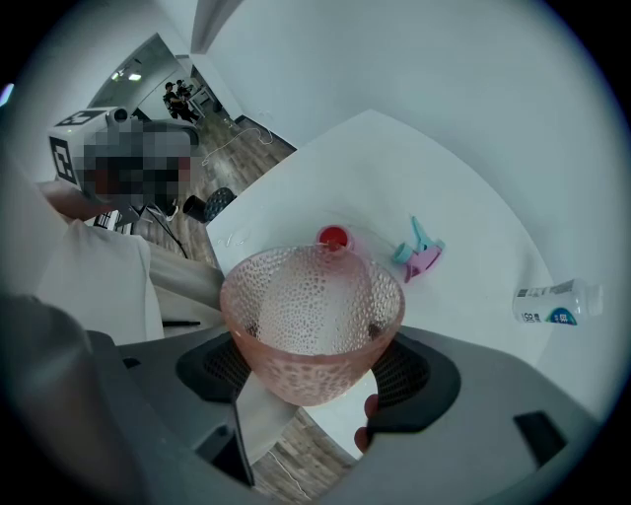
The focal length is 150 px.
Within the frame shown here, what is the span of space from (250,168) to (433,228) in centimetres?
189.5

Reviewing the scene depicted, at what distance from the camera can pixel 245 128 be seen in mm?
1960

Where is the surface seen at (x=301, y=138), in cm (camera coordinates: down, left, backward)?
(-96.0, 9.4, -110.2)

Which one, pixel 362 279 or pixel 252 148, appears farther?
pixel 252 148

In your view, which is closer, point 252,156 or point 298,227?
point 298,227

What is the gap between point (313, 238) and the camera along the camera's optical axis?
27.8 centimetres

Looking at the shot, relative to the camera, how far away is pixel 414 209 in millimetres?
245

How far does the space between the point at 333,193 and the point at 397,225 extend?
14.0cm

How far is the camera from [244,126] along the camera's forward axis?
6.582ft

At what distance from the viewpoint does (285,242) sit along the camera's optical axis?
0.947 feet

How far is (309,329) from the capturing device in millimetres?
101

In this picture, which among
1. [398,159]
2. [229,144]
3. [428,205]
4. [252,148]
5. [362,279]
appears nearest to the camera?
[362,279]

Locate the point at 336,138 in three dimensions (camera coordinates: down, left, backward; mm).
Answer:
(-299, -65, -341)

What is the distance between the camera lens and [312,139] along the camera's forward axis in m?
0.967

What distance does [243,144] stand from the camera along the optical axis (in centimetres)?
180.4

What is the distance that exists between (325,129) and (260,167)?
1073 mm

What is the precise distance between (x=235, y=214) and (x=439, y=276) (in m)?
0.448
